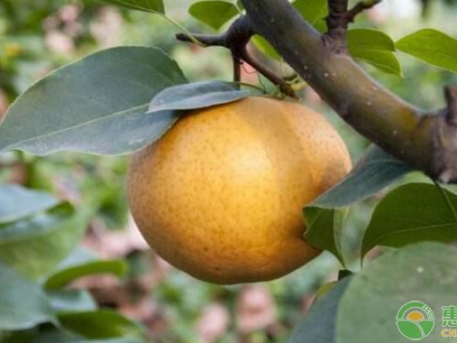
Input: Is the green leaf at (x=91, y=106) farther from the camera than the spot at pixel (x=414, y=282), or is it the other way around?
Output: green leaf at (x=91, y=106)
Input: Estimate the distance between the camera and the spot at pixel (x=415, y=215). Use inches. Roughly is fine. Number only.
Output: 22
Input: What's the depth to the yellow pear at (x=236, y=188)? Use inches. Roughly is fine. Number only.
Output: 21
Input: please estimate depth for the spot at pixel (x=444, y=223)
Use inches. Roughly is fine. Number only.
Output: 22
